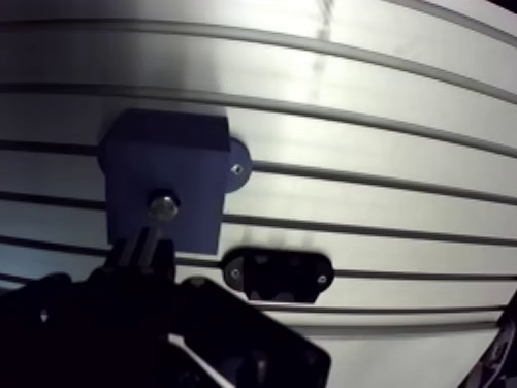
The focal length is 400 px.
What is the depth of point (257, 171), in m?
0.31
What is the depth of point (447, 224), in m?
0.34
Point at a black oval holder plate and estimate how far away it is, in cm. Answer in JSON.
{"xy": [278, 275], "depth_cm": 33.7}
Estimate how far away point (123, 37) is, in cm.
25.7
